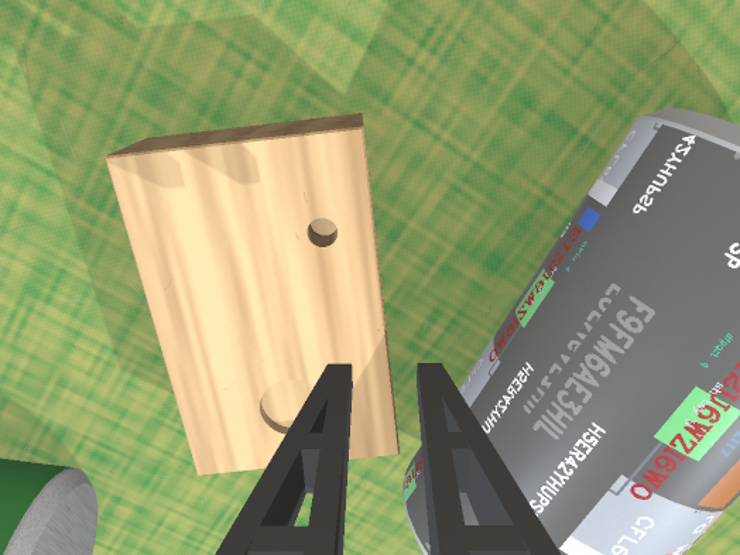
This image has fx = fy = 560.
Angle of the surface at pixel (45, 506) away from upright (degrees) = 1
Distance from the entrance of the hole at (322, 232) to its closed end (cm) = 0.9
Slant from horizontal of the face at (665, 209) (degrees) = 63
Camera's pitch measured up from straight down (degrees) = 23
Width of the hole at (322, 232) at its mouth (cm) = 0.7
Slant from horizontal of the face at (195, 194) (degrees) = 0
